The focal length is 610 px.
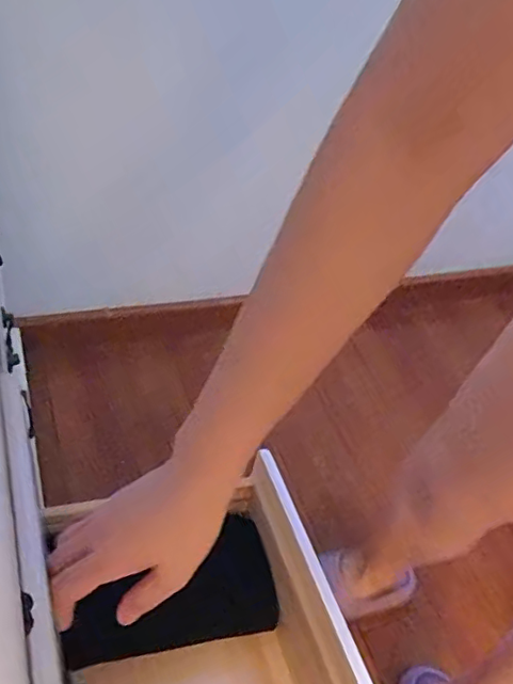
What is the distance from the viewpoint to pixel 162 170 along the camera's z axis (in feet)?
2.937

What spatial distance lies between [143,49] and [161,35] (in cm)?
2.3

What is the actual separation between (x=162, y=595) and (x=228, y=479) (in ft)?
0.281

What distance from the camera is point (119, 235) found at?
0.941 m

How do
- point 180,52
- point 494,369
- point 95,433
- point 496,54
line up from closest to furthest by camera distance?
point 496,54 < point 494,369 < point 180,52 < point 95,433

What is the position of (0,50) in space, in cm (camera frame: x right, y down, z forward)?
(-23.1, -25.1, 58.9)

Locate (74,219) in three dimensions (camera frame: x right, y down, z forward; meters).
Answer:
(-0.251, -0.160, 0.864)

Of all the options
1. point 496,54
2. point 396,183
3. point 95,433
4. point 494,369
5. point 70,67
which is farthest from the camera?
point 95,433

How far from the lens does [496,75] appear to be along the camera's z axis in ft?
1.031

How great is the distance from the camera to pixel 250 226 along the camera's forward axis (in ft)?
3.635

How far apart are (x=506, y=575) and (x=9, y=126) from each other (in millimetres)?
916

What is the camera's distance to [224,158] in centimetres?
96.6

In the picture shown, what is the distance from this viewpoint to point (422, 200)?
34.6 centimetres

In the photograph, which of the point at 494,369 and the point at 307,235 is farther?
the point at 494,369

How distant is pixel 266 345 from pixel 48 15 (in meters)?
0.387

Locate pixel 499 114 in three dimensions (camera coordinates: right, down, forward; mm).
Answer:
(107, -97, 325)

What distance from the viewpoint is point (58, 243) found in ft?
2.897

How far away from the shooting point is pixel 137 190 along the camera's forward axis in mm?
893

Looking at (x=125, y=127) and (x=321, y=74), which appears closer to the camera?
(x=125, y=127)

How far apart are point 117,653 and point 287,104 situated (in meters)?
0.771

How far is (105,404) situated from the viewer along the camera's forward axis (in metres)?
1.128

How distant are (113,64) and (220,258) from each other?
0.454 meters

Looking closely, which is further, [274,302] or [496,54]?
[274,302]
